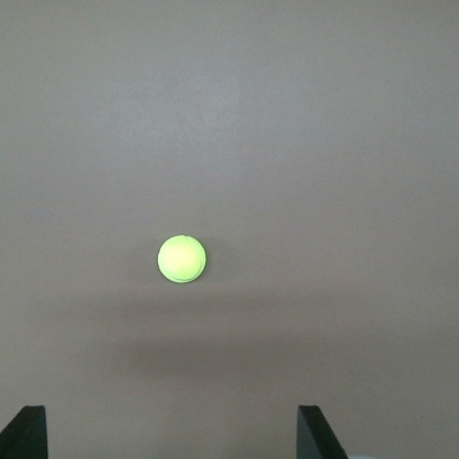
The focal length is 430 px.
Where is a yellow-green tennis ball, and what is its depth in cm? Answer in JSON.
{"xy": [182, 255], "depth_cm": 57.0}
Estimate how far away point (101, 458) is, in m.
0.674
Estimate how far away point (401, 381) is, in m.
0.648
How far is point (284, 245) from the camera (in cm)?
61.7
